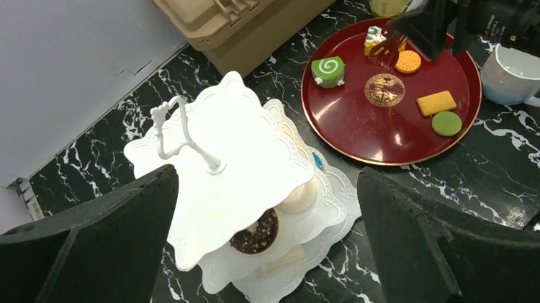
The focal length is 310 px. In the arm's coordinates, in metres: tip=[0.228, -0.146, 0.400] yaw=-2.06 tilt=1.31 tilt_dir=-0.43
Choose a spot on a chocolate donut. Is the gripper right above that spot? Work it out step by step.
Chocolate donut: pixel (253, 240)
Spot straight below the gripper: (311, 231)
Error right in the image ≈ -0.067 m
Error up in the image ≈ -0.011 m
Image right, in the arm's axes = (cos(yaw), sin(yaw)) = (cos(-2.06), sin(-2.06)) = (-0.470, -0.883)
Image up, in the arm's axes = (-sin(yaw), cos(yaw)) = (0.883, -0.470)
Move = error right × image right + error up × image up = -0.067 × (-0.470, -0.883) + (-0.011) × (0.883, -0.470) = (0.022, 0.064) m
Goal = tip + move = (0.228, -0.146) + (0.022, 0.064) = (0.250, -0.082) m
Length of the move = √(0.022² + 0.064²) = 0.068 m
Lined up (within 0.02 m)? 0.068 ≥ 0.02, so no
